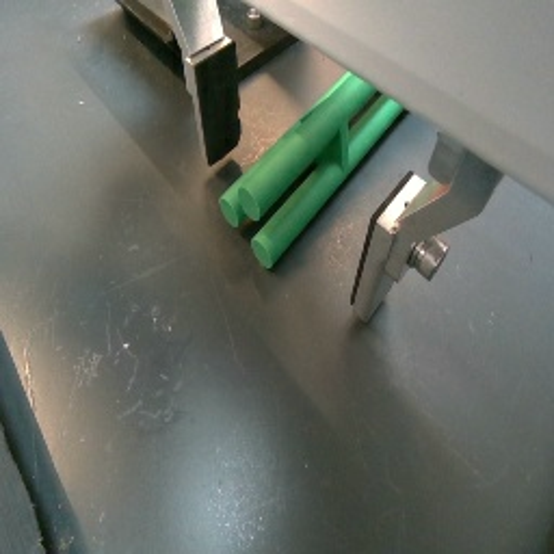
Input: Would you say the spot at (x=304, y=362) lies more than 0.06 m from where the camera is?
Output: yes
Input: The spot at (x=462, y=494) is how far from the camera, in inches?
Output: Maybe 4.2 in.
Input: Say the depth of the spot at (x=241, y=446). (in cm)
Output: Roughly 11.4 cm.
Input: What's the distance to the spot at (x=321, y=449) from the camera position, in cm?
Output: Depth: 11.3 cm.
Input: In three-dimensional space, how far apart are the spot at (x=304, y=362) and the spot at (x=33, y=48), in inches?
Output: 9.8 in or so.
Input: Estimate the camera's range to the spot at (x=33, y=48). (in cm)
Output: Depth: 23.0 cm.
